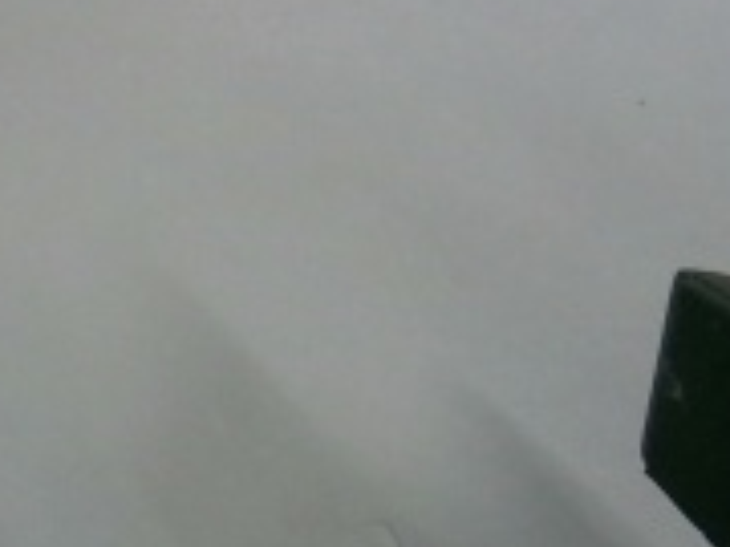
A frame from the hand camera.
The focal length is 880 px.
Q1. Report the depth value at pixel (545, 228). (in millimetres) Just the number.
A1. 146

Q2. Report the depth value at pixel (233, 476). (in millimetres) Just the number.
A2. 126

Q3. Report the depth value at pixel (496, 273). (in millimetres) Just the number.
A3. 142

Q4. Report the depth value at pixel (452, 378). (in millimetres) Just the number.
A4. 133

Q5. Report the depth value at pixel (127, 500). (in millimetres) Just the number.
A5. 124

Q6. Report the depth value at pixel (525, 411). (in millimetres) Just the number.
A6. 129

